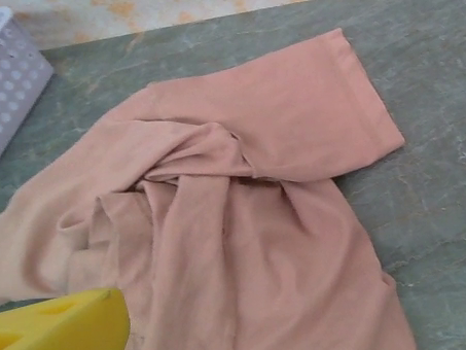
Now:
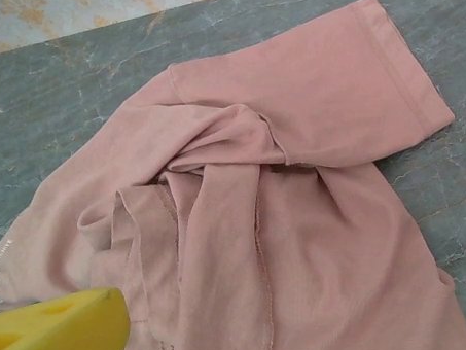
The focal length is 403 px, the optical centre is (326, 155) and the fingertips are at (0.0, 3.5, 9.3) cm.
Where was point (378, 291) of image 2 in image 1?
[329, 291]
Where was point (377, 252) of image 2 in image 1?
[330, 257]
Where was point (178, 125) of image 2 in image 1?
[155, 139]
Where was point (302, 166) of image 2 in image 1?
[268, 179]
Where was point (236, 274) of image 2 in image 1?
[203, 273]
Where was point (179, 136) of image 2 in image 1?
[156, 149]
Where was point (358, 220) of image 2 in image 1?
[315, 229]
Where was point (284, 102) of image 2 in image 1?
[254, 122]
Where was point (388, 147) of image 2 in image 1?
[345, 166]
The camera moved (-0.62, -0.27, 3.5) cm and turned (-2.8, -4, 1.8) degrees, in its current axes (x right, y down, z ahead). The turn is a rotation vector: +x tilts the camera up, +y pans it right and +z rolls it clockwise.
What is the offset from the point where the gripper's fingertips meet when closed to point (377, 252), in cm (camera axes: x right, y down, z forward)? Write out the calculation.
Same point in image 1: (330, 257)
Lens distortion: small
Without the rotation = (330, 257) rotated by (2.8, 4, -1.8) degrees = (361, 236)
Parallax in x = 361 - 377 = -16 px
Pixels from centre = 361 - 326 = 35 px
Depth = (focal length * move right - pixels from centre * move ahead) / parallax = (403 * (-0.62) - 35 * 3.5) / (-16) = (-249.86 - 122.5) / (-16) = -372.36 / (-16) = 23.3 cm
Right of the camera = (x - centre x) * depth / focal length = (377 - 326) * 23.3 / 403 = 2.9 cm
Down from the camera = (y - centre y) * depth / focal length = (252 - 155) * 23.3 / 403 = 5.6 cm
Offset = (right, down, depth) - fingertips = (2.9, 5.6, 23.3) - (0.0, 3.5, 9.3) = (2.9, 2.1, 14.0) cm
Between the fingers? no
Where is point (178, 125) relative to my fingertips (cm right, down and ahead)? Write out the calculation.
Same point in image 1: (155, 139)
Lens distortion: small
Without the rotation = (155, 139) rotated by (2.8, 4, -1.8) degrees = (186, 125)
Parallax in x = 186 - 178 = 8 px, too small to triangulate
Estimated depth: about 26.9 cm
Right of the camera = (x - centre x) * depth / focal length = (178 - 326) * 26.9 / 403 = -9.9 cm
Down from the camera = (y - centre y) * depth / focal length = (125 - 155) * 26.9 / 403 = -2.0 cm
Offset = (right, down, depth) - fingertips = (-9.9, -2.0, 26.9) - (0.0, 3.5, 9.3) = (-9.9, -5.5, 17.6) cm
Between the fingers? no
